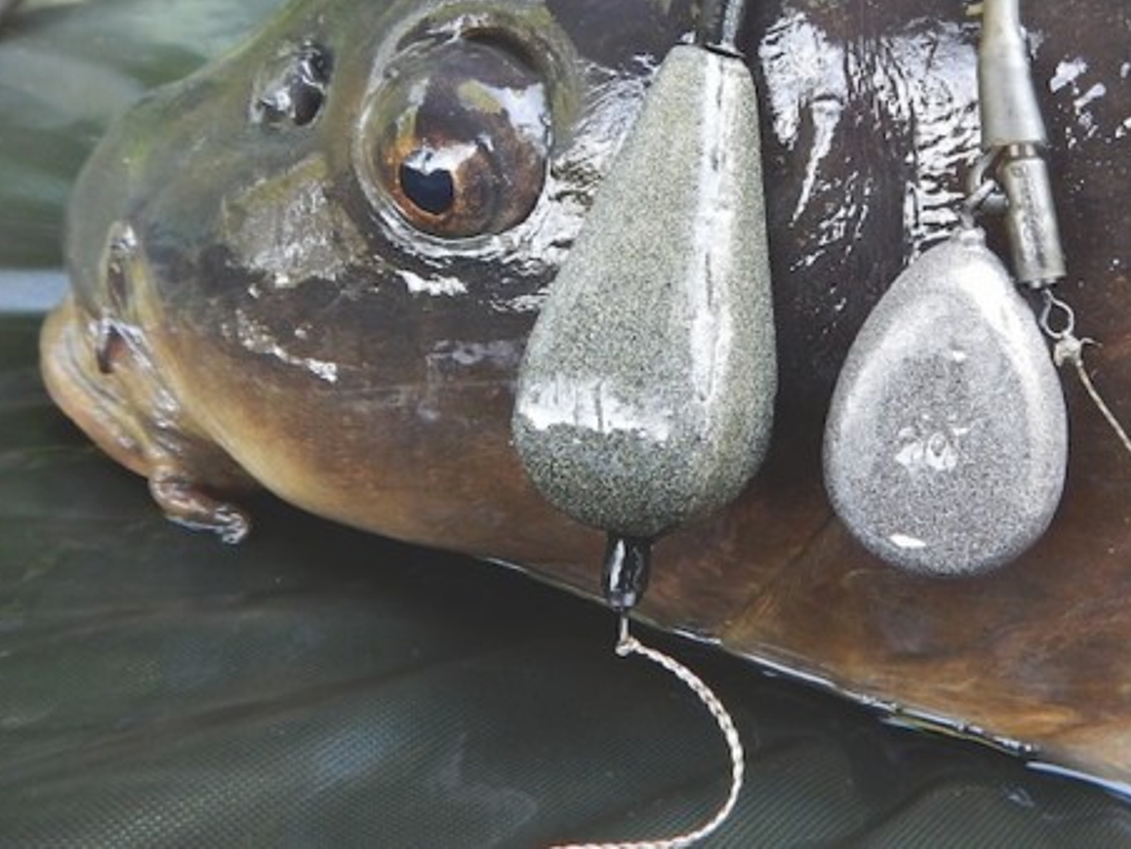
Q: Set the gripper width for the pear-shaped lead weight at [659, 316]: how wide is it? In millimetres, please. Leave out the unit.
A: 29
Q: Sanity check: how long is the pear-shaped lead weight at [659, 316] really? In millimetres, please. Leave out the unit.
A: 62
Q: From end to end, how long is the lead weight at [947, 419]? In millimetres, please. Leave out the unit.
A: 43
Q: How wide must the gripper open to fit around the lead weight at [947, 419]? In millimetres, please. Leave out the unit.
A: 30
